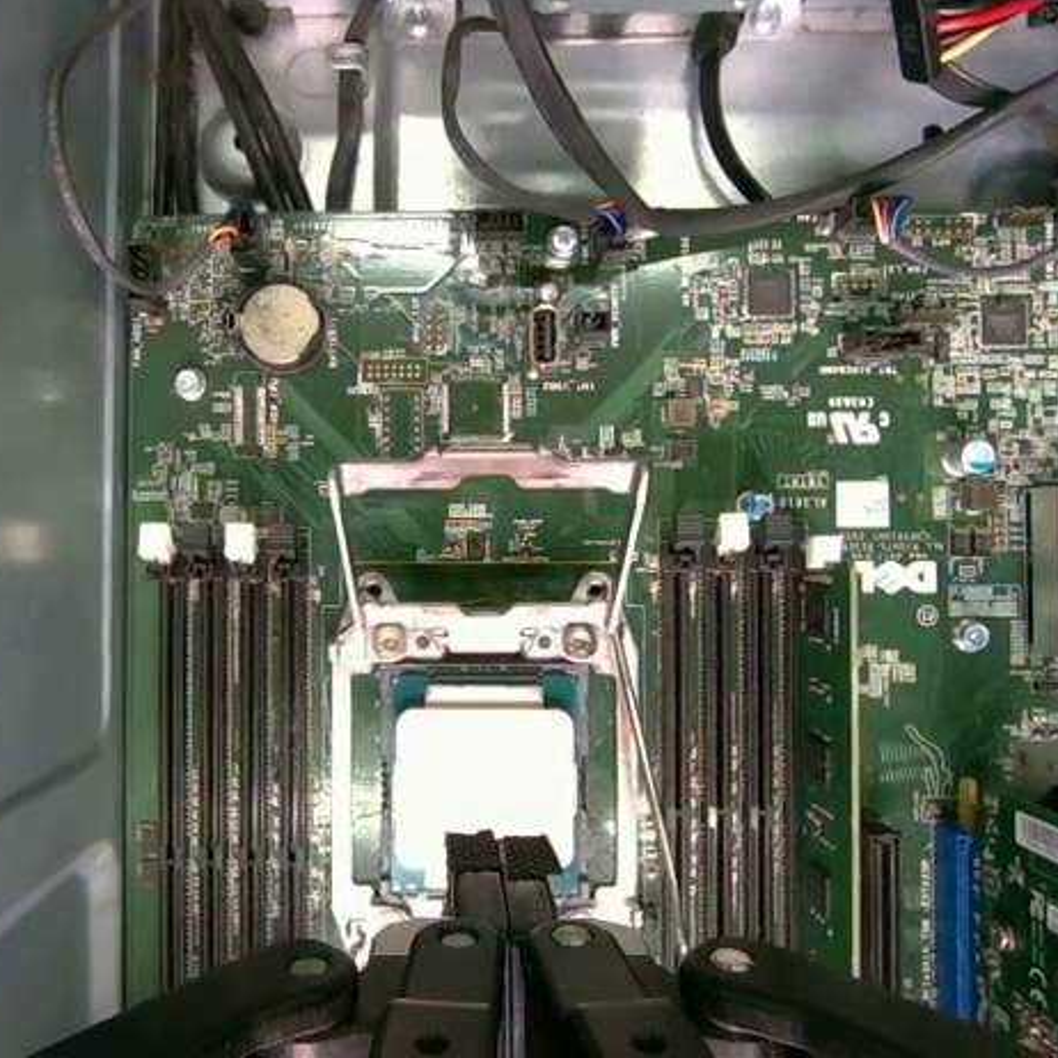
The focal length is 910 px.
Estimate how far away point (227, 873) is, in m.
0.225
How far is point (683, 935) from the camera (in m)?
0.222
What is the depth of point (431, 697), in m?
0.220
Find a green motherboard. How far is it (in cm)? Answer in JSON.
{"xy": [491, 484], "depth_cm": 22.7}
